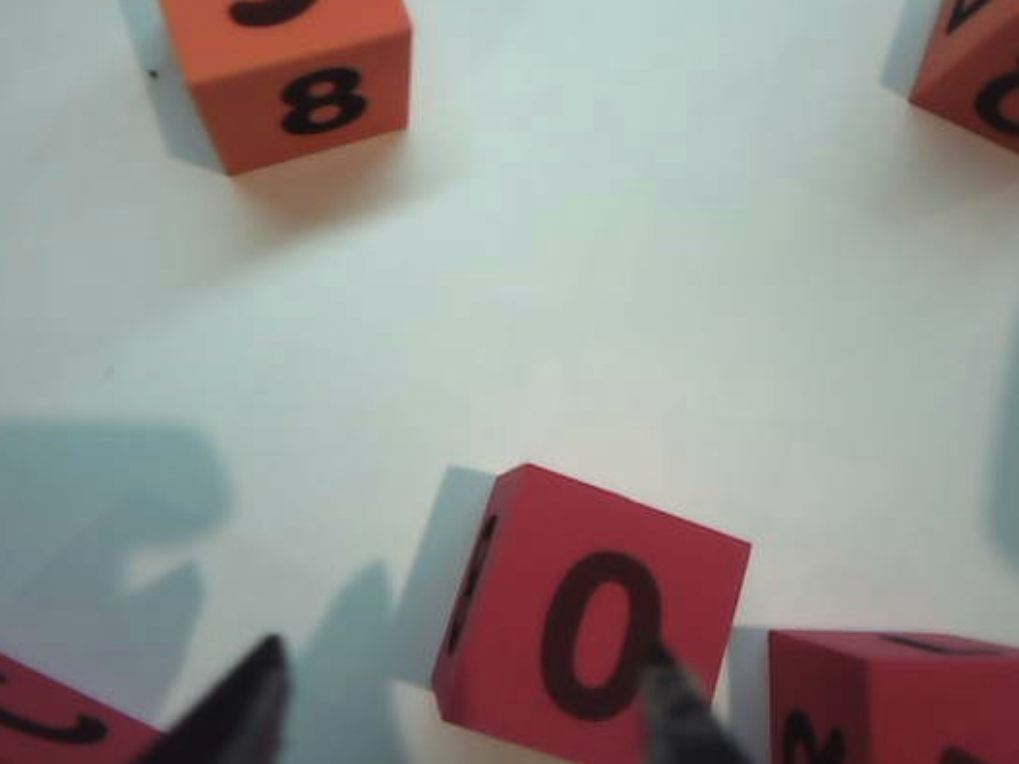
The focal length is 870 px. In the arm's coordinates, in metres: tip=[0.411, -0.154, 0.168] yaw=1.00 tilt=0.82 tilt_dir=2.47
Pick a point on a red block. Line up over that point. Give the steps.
Red block: at (869, 705)
Going straight down, the gripper lands at: (454, 638)
Gap right in the image ≈ 0.085 m
Gap up in the image ≈ -0.012 m
Image right, in the arm's axes = (cos(yaw), sin(yaw)) = (cos(1.00), sin(1.00)) = (0.540, 0.841)
Image up, in the arm's axes = (-sin(yaw), cos(yaw)) = (-0.841, 0.540)
Move = gap right × image right + gap up × image up = 0.085 × (0.540, 0.841) + (-0.012) × (-0.841, 0.540) = (0.056, 0.065) m
New position = tip + move = (0.411, -0.154) + (0.056, 0.065) = (0.467, -0.089) m
Distance to move = √(0.056² + 0.065²) = 0.086 m
Lined up before the move (within 0.02 m)? 0.086 ≥ 0.02, so no
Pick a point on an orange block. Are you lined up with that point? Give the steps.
Orange block: at (285, 12)
Going straight down, the gripper lands at: (454, 638)
Gap right in the image ≈ -0.043 m
Gap up in the image ≈ 0.128 m
Image right, in the arm's axes = (cos(yaw), sin(yaw)) = (cos(1.00), sin(1.00)) = (0.540, 0.841)
Image up, in the arm's axes = (-sin(yaw), cos(yaw)) = (-0.841, 0.540)
Move = gap right × image right + gap up × image up = -0.043 × (0.540, 0.841) + 0.128 × (-0.841, 0.540) = (-0.131, 0.033) m
New position = tip + move = (0.411, -0.154) + (-0.131, 0.033) = (0.280, -0.121) m
Distance to move = √((-0.131)² + 0.033²) = 0.135 m
Lined up (within 0.02 m)? 0.135 ≥ 0.02, so no
